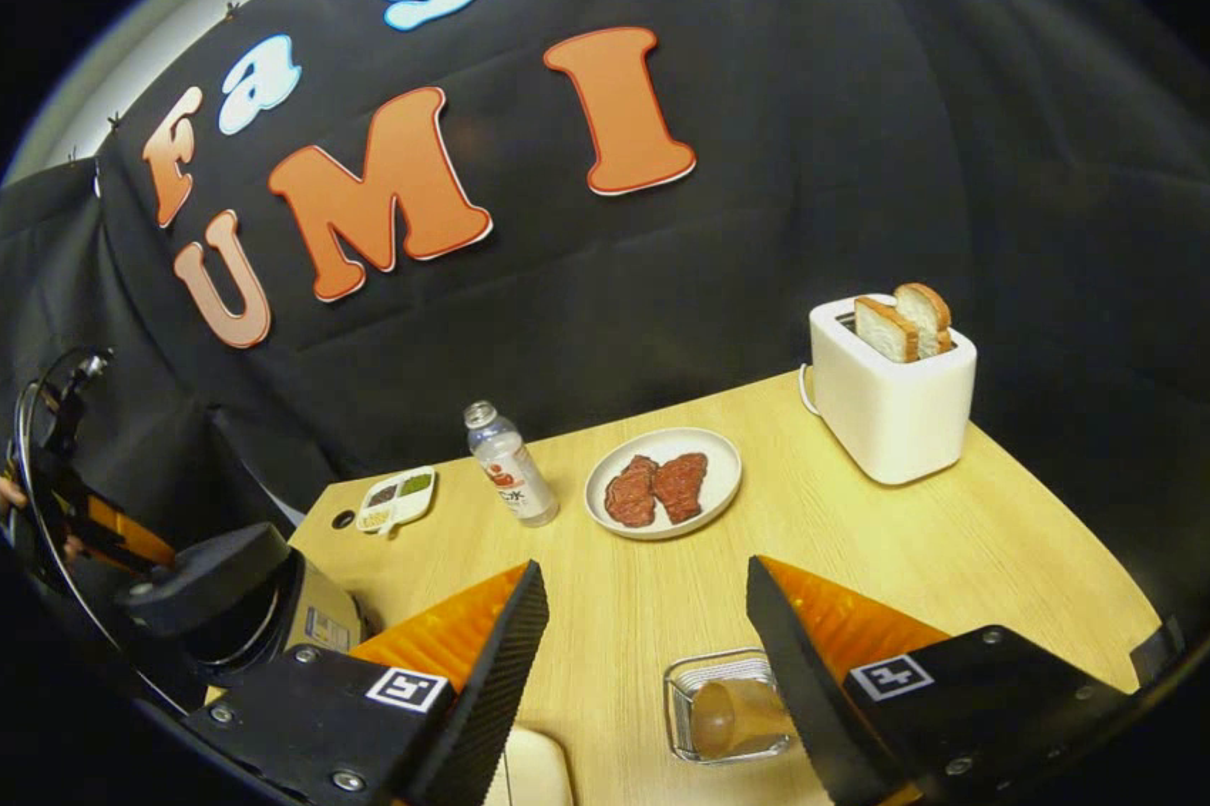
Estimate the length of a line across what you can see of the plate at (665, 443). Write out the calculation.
Real size ≈ 19.7 cm
Opposite edges: (587, 510), (739, 459)
Size in the image = √((739 − 587)² + (510 − 459)²) = 160 px
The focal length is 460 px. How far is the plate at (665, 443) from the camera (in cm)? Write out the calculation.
Distance from the camera = focal length × real size ÷ size in the image = 460 × 19.7 ÷ 160 = 56.6 cm
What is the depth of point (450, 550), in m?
0.54
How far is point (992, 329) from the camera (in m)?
0.62
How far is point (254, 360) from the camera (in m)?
0.69
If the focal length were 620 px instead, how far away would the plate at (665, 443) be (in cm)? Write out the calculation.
Distance from the camera = focal length × real size ÷ size in the image = 620 × 19.7 ÷ 160 = 76.3 cm
